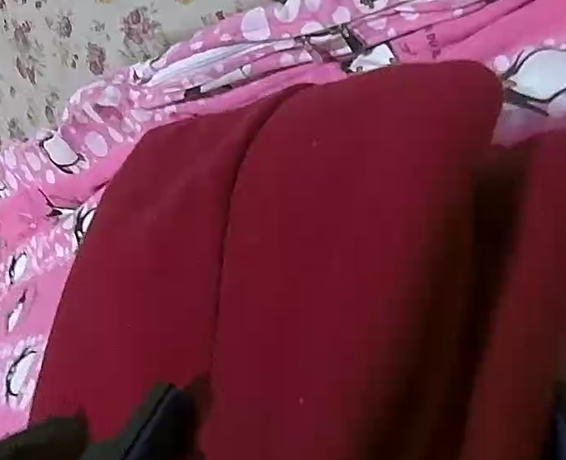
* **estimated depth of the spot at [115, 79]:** 36 cm
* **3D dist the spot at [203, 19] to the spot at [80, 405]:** 25 cm
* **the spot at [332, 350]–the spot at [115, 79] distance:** 33 cm
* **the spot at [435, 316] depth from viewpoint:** 10 cm
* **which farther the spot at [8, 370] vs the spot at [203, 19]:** the spot at [8, 370]
